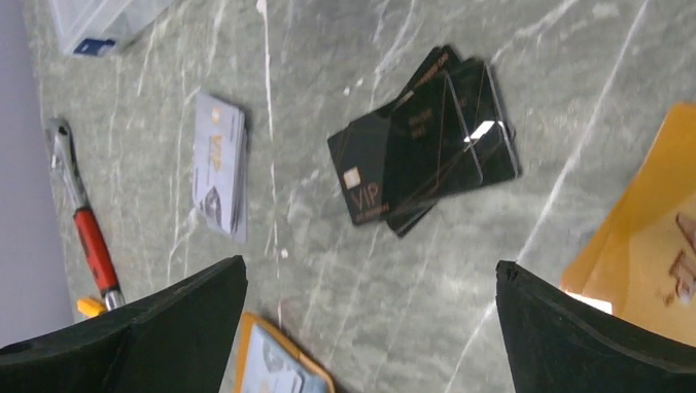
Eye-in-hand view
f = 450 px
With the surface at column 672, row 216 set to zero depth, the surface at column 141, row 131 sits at 286 millimetres.
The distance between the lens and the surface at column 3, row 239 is 650 millimetres.
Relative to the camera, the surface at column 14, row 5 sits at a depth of 631 millimetres.
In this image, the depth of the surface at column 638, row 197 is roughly 155 millimetres.
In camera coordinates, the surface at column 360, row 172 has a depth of 245 millimetres.
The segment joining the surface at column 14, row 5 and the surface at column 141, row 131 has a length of 369 millimetres.
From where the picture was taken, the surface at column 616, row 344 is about 73 millimetres away.
